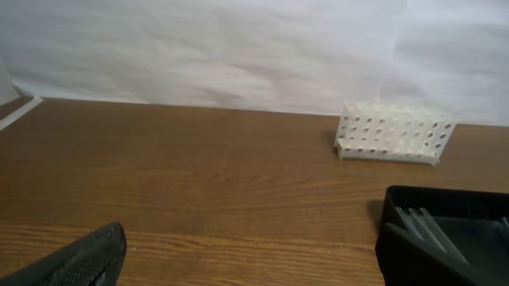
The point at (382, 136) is 2.0 in above the tabletop.
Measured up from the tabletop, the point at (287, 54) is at 5.4 in.
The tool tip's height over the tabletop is 6.8 in.
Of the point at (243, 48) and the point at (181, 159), the point at (243, 48) is higher.
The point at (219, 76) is 3.1 in above the tabletop.
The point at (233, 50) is 5.4 in above the tabletop.
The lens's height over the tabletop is 10.0 in.
